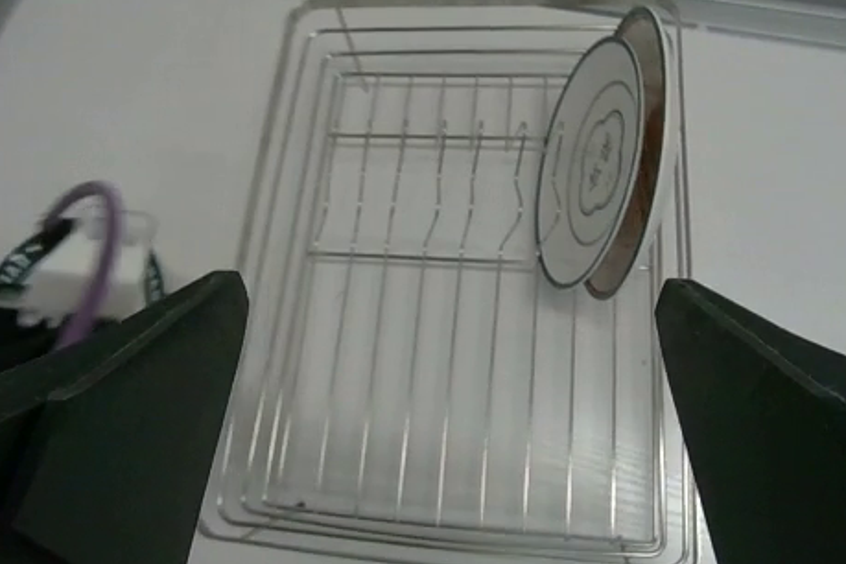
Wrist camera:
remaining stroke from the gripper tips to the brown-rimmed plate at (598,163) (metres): 0.262
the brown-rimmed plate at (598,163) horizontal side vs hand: right
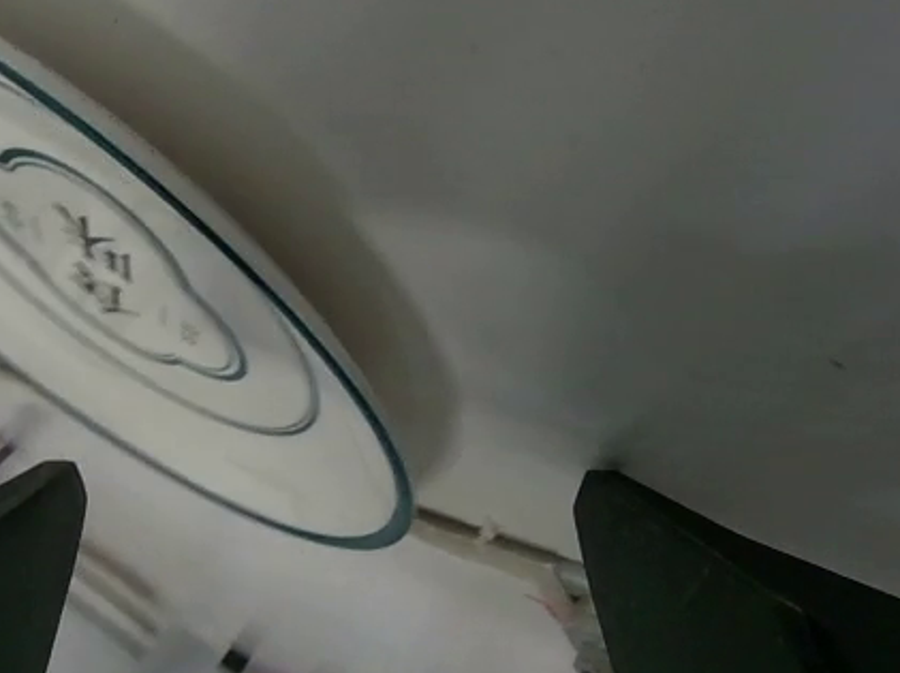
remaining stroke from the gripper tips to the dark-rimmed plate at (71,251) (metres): 0.061
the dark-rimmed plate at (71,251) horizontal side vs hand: left
